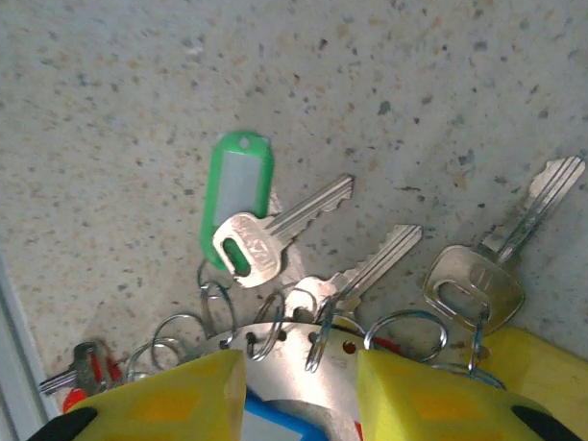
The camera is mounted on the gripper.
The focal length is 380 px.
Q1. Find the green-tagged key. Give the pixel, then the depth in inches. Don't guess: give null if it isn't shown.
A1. <236, 201>, 5.1 inches

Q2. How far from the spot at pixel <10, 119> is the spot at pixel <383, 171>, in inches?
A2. They're about 6.8 inches apart.

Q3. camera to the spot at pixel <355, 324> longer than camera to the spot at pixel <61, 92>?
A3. No

